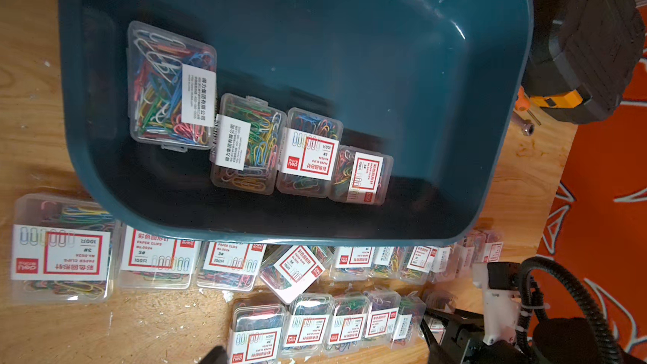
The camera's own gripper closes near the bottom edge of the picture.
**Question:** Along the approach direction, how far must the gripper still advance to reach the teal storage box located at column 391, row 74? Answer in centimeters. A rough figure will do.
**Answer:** Roughly 24 centimeters.

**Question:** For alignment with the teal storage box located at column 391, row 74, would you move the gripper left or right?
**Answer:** Right.

